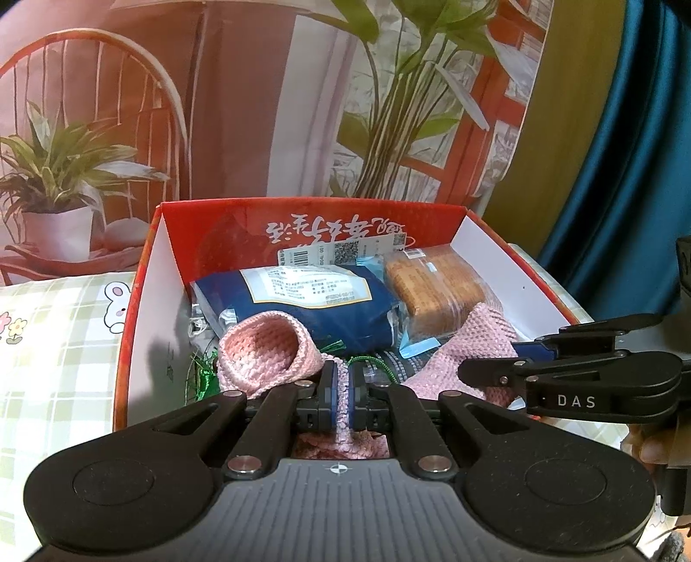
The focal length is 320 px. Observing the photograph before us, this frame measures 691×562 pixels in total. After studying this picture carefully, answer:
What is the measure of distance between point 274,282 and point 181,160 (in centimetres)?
25.0

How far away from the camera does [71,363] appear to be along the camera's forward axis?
218 millimetres

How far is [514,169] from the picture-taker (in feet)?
1.636

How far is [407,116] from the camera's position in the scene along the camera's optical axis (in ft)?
1.330

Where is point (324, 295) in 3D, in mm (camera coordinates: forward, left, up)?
(218, 10, -4)

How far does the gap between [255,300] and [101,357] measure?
18.0 centimetres

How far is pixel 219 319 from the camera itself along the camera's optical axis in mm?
209

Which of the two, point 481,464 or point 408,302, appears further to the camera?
point 408,302

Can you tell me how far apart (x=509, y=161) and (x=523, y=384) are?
1.463 feet

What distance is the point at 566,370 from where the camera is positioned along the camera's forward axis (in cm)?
13.3

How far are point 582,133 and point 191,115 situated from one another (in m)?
0.703

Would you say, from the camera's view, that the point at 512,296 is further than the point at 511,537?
Yes

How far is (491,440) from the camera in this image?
0.203 feet

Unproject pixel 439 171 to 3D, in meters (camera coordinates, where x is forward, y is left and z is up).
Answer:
(0.477, -0.161, 0.189)

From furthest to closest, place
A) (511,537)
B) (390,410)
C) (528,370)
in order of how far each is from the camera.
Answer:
(528,370) > (390,410) > (511,537)

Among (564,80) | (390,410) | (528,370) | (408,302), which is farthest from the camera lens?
(564,80)

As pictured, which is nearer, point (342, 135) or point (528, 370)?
point (528, 370)

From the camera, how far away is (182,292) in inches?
9.64

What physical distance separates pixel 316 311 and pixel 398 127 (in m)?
0.338

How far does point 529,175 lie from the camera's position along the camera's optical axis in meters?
0.516

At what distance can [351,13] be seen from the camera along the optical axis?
0.280 m

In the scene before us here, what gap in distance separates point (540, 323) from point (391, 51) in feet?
1.196

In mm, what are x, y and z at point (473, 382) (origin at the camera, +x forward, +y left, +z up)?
(176, -81, -57)
